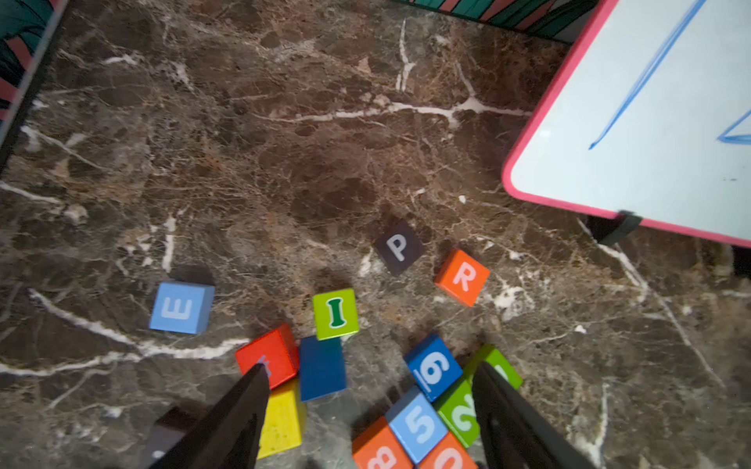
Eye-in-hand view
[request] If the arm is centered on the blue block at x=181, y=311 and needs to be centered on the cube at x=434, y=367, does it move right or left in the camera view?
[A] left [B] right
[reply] B
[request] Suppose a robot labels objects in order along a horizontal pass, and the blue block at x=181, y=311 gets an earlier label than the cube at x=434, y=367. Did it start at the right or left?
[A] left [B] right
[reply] A
